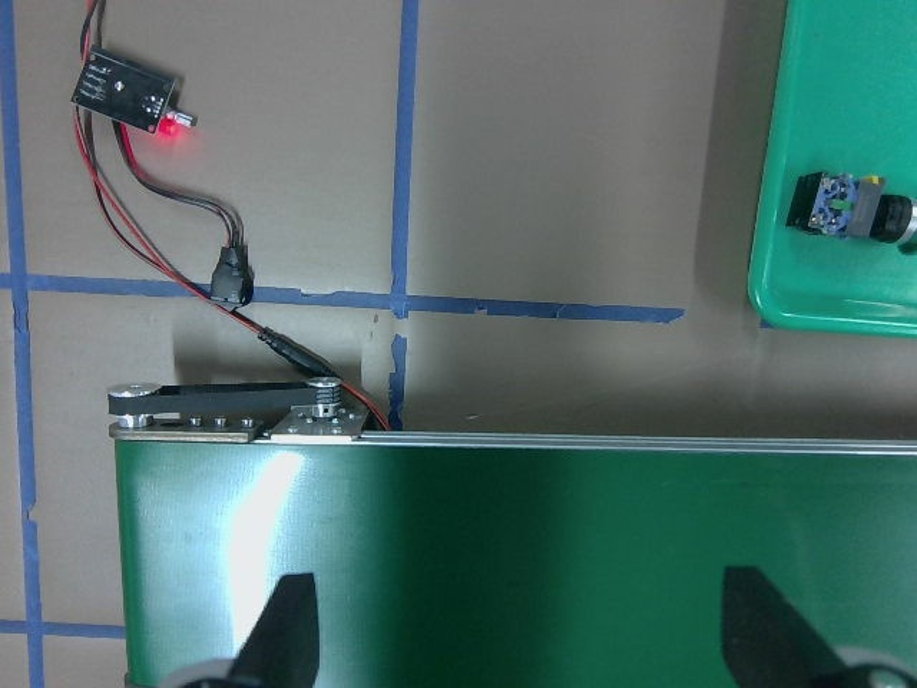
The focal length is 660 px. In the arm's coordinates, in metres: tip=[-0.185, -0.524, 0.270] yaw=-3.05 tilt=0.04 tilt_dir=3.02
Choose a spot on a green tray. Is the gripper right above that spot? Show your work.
Green tray: pixel (846, 101)
Where the gripper would land: (467, 382)
Error right in the image ≈ 0.241 m
Error up in the image ≈ 0.175 m
Image right, in the arm's axes = (cos(yaw), sin(yaw)) = (cos(-3.05), sin(-3.05)) = (-0.996, -0.091)
Image up, in the arm's axes = (-sin(yaw), cos(yaw)) = (0.091, -0.996)
Move = error right · image right + error up · image up = 0.241 · (-0.996, -0.091) + 0.175 · (0.091, -0.996) = (-0.224, -0.196) m
Target = tip + move = (-0.185, -0.524) + (-0.224, -0.196) = (-0.409, -0.720) m
Distance to move = √((-0.224)² + (-0.196)²) = 0.298 m
Lined up (within 0.02 m)? 0.298 ≥ 0.02, so no
